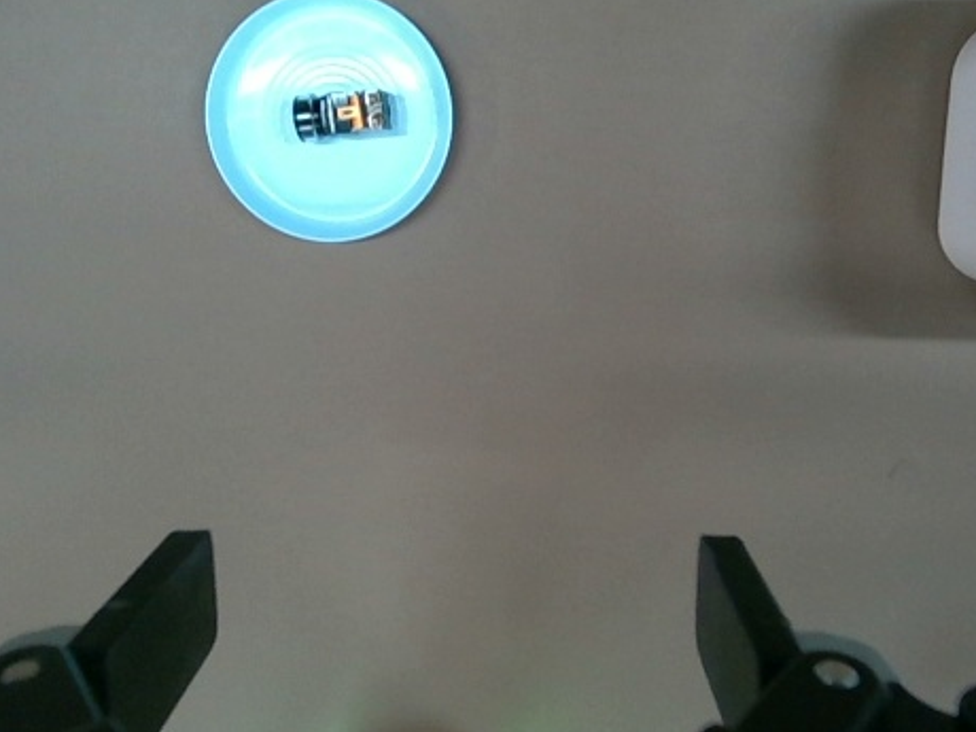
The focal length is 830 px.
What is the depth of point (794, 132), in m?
0.622
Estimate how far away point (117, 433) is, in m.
0.670
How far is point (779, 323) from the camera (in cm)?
64.4
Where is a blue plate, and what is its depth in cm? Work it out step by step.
Location: (319, 39)
Endpoints: (206, 115), (450, 115)
Size in the image = 450 - 206 = 244 px
True size ≈ 18.3 cm
Distance from the camera = focal length · true size / size in the image = 830 · 18.3 / 244 = 62.2 cm
